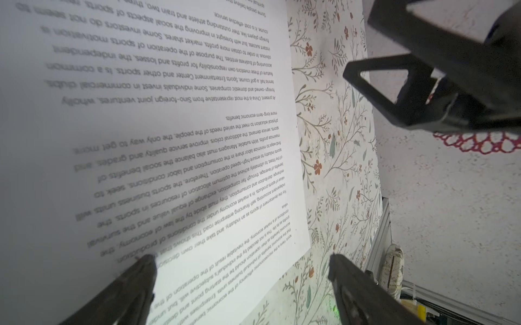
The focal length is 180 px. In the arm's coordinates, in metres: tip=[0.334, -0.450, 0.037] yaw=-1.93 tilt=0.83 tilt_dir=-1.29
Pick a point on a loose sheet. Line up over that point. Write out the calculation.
Loose sheet: at (169, 112)
Where the gripper would land: (208, 242)
Error right in the image ≈ -0.024 m
Error up in the image ≈ 0.076 m
Image right, in the arm's axes = (cos(yaw), sin(yaw)) = (cos(-1.93), sin(-1.93)) = (-0.352, -0.936)
Image up, in the arm's axes = (-sin(yaw), cos(yaw)) = (0.936, -0.352)
Move = error right × image right + error up × image up = -0.024 × (-0.352, -0.936) + 0.076 × (0.936, -0.352) = (0.080, -0.004) m
New position = tip + move = (0.334, -0.450) + (0.080, -0.004) = (0.414, -0.454) m
Distance to move = √(0.080² + (-0.004)²) = 0.080 m
Lined up to begin with (within 0.02 m)? 0.080 ≥ 0.02, so no
